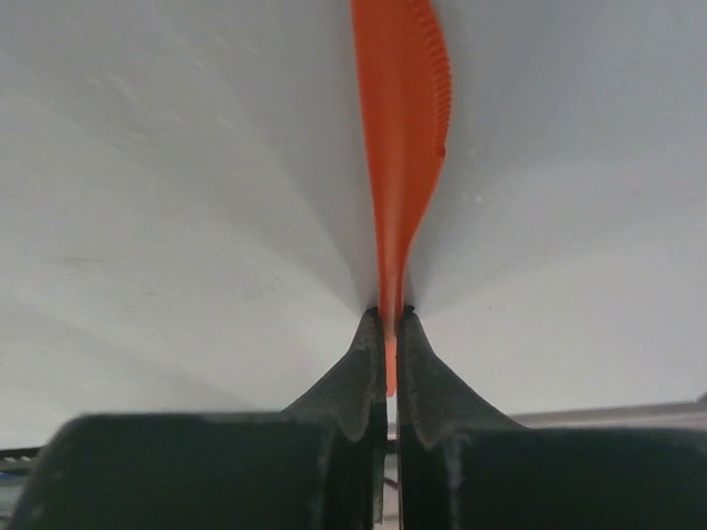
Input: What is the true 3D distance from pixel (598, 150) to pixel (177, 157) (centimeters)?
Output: 7.8 centimeters
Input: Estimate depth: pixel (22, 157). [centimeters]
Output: 9.1 centimeters
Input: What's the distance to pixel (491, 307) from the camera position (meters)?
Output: 0.144 meters
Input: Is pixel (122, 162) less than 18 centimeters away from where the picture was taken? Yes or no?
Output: yes
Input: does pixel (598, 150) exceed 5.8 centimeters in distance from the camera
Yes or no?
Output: yes
